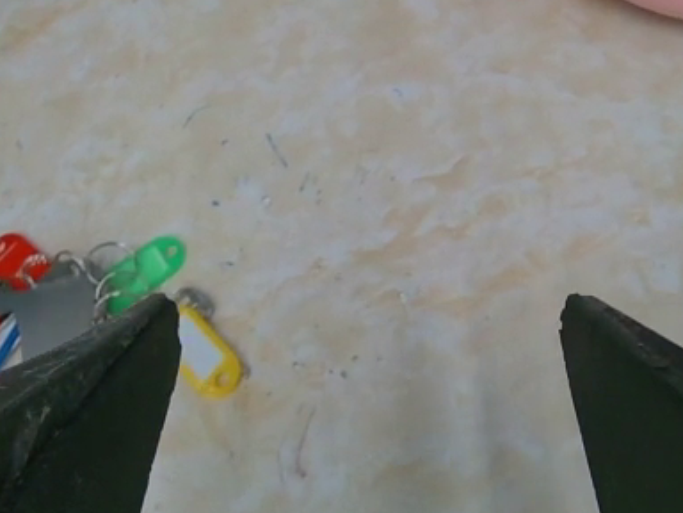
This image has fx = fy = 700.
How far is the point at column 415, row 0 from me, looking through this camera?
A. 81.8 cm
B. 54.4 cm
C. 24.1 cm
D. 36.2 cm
D
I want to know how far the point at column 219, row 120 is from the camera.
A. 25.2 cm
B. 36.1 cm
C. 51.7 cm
B
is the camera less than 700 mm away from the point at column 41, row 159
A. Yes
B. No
A
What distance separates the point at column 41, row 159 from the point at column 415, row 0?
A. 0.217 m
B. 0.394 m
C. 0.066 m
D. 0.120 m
A
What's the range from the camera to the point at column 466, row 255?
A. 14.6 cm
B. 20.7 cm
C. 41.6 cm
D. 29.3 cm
D
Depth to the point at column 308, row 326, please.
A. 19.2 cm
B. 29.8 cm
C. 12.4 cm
B
